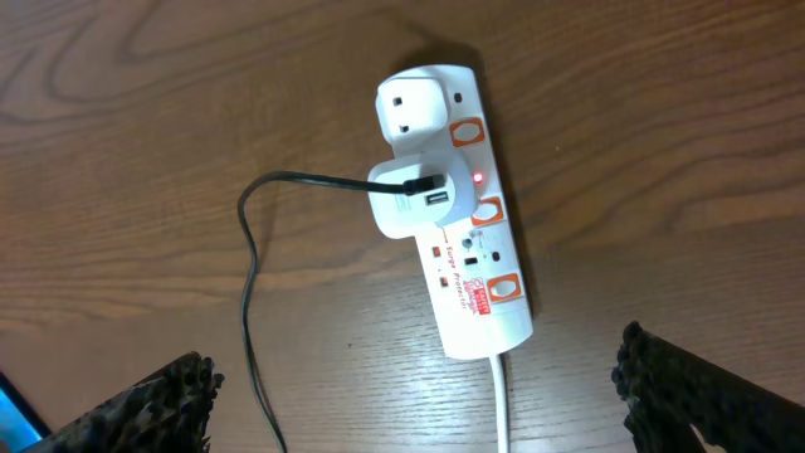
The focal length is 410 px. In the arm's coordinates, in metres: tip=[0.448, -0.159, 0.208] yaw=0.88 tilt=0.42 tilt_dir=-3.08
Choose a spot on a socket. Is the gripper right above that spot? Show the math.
Socket: at (468, 214)
Spot straight below the gripper: (482, 241)
Offset right in the picture ≈ -0.007 m
Offset up in the picture ≈ 0.021 m
Picture right, in the arm's axes = (cos(yaw), sin(yaw)) = (cos(0.88), sin(0.88)) = (0.637, 0.771)
Picture up, in the arm's axes = (-sin(yaw), cos(yaw)) = (-0.771, 0.637)
Move = offset right · picture right + offset up · picture up = -0.007 · (0.637, 0.771) + 0.021 · (-0.771, 0.637) = (-0.021, 0.008) m
Target = tip + move = (0.448, -0.159) + (-0.021, 0.008) = (0.427, -0.151) m
Length of the move = √((-0.021)² + 0.008²) = 0.022 m
Lined up (within 0.02 m)? 0.022 ≥ 0.02, so no
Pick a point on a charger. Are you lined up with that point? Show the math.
Charger: at (253, 253)
Spot straight below the gripper: (482, 241)
Offset right in the picture ≈ -0.203 m
Offset up in the picture ≈ -0.025 m
Picture right, in the arm's axes = (cos(yaw), sin(yaw)) = (cos(0.88), sin(0.88)) = (0.637, 0.771)
Picture up, in the arm's axes = (-sin(yaw), cos(yaw)) = (-0.771, 0.637)
Move = offset right · picture right + offset up · picture up = -0.203 · (0.637, 0.771) + (-0.025) · (-0.771, 0.637) = (-0.110, -0.172) m
Target = tip + move = (0.448, -0.159) + (-0.110, -0.172) = (0.338, -0.331) m
Length of the move = √((-0.110)² + (-0.172)²) = 0.204 m
Lined up (within 0.02 m)? 0.204 ≥ 0.02, so no
